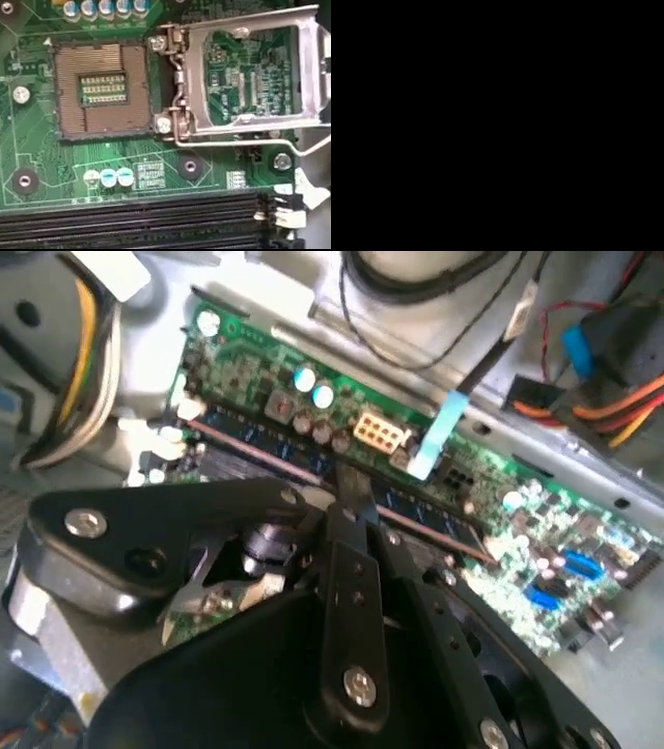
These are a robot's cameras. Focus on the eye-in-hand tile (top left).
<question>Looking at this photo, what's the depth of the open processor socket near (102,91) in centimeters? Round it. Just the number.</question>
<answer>18</answer>
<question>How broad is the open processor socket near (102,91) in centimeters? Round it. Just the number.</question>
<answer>4</answer>
